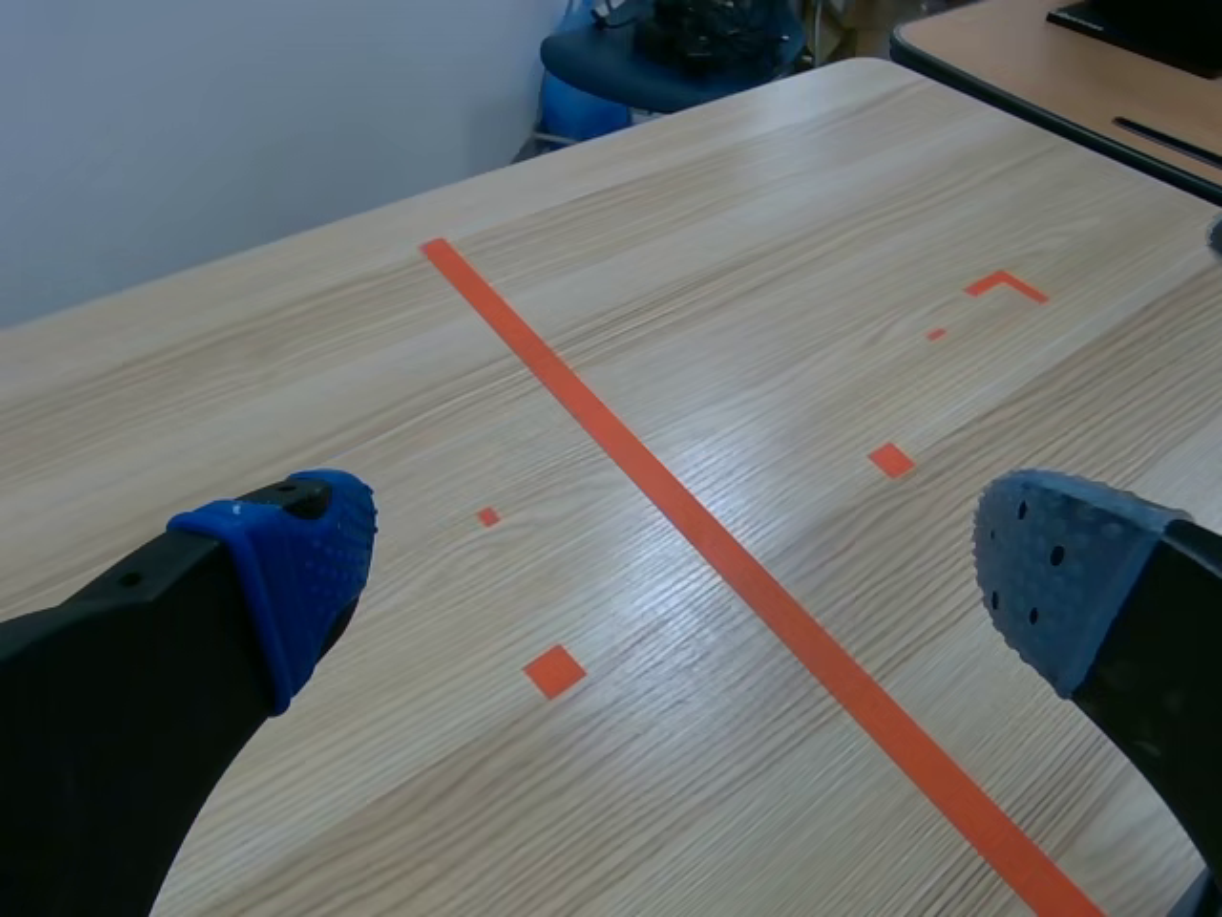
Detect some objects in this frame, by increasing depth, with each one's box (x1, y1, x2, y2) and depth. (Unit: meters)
- dark blue chair: [540, 0, 804, 113], 1.466 m
- blue plastic bag: [540, 0, 632, 141], 1.688 m

